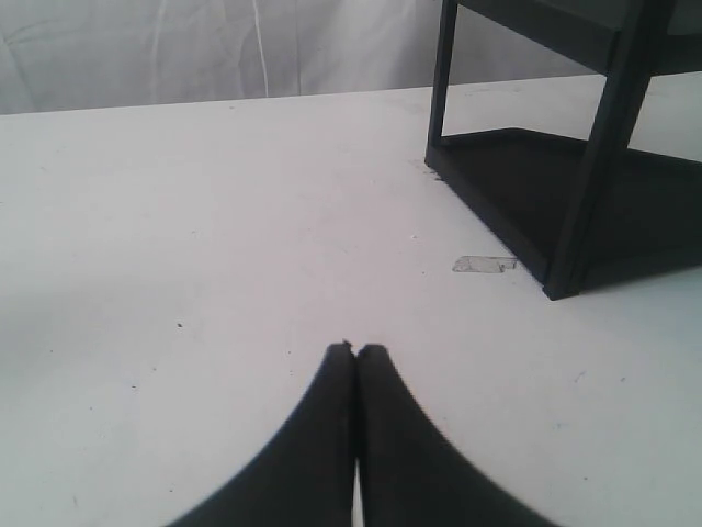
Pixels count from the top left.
(1) Depth-wise, how much farther is the spot at pixel [226, 230] than the spot at pixel [699, 410]? A rough figure will do.
Solution: Approximately 0.17 meters
(2) depth from camera for the spot at pixel [137, 438]
A rough figure will do.
Solution: Approximately 0.31 meters
(3) what is distance of the spot at pixel [240, 279] to the camera
A rough figure will do.
Solution: Approximately 0.44 meters
(4) Tell me if the spot at pixel [80, 300] is farther away than the spot at pixel [380, 222]. Answer yes or no.
Solution: No
(5) For this image, determine the depth of the spot at pixel [20, 437]. A rough figure will do.
Solution: Approximately 0.31 meters
(6) Measure how far the spot at pixel [226, 230] and the spot at pixel [380, 222] are from each other. A rough figure will do.
Solution: Approximately 0.15 meters
(7) What's the straight distance from the spot at pixel [240, 279] over to the spot at pixel [137, 438]? A rough figure will do.
Solution: Approximately 0.16 meters
